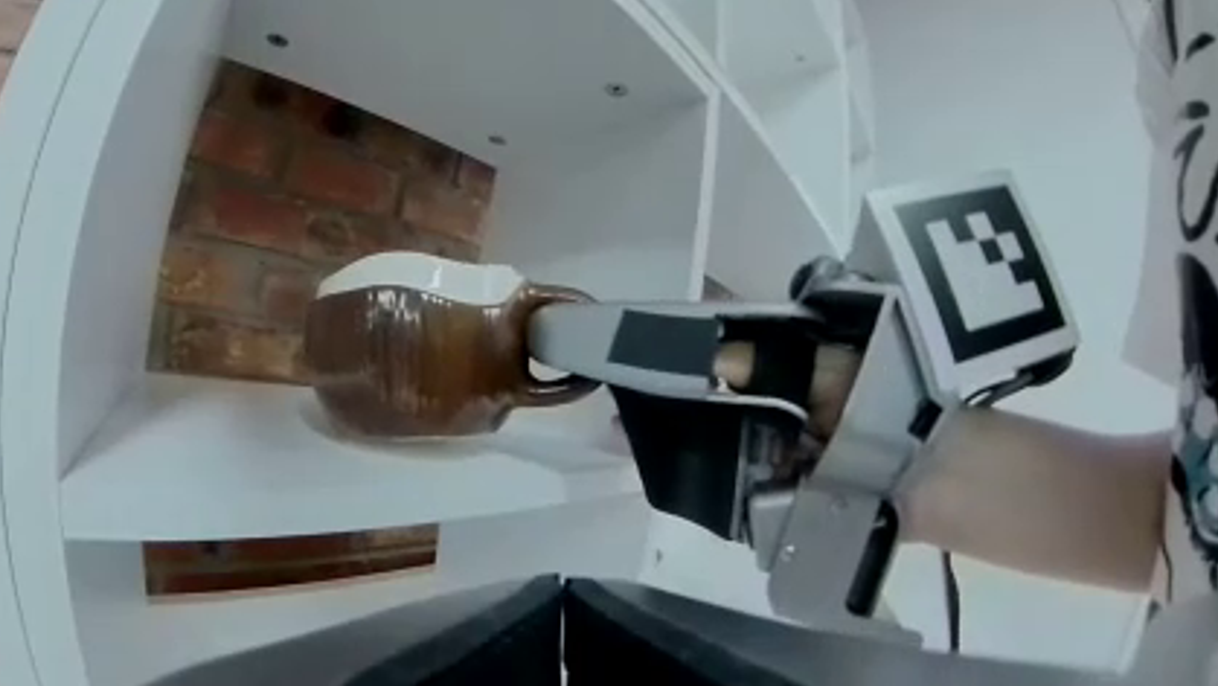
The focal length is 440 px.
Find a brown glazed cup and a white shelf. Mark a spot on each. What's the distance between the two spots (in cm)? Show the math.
Brown glazed cup: pixel (405, 344), depth ≈ 15.2 cm
White shelf: pixel (225, 469), depth ≈ 12.1 cm
Difference in the image plane ≈ 6.8 cm
Depth difference = 15.2 − 12.1 = 3.1 cm
Total distance = √(difference in the image plane² + depth difference²) = √(6.8² + 3.1²) = 7.5 cm
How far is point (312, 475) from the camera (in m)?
0.134
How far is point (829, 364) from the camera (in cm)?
13.2
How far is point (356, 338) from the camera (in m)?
0.151
